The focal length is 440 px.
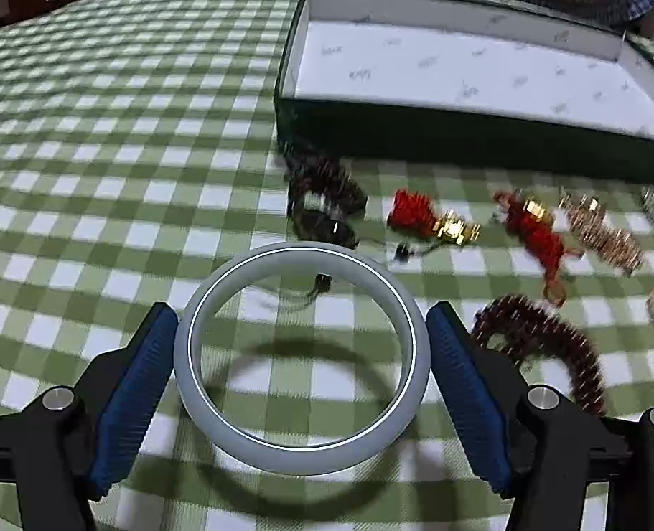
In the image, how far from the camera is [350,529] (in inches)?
4.60

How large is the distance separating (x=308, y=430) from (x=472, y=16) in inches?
14.54

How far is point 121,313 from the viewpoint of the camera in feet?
0.525

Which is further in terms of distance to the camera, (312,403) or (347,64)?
(347,64)

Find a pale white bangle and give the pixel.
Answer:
(303, 445)

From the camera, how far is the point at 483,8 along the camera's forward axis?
334 mm

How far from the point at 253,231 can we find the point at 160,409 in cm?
8.8

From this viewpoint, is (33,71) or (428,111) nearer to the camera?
(428,111)

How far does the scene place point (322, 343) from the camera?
15.9 cm

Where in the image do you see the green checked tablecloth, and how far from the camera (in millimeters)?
[15,181], 202 millimeters

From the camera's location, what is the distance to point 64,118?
0.798 ft

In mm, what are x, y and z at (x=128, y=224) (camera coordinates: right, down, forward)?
(-92, -17, 189)

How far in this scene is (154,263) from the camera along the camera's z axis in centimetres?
17.6

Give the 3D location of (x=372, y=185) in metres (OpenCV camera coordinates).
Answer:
(0.022, -0.039, 0.214)

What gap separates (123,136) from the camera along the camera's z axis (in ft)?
0.763

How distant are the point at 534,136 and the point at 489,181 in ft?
0.114

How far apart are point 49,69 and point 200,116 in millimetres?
180

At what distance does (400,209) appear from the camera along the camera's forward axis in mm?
193

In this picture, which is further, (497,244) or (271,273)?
(497,244)
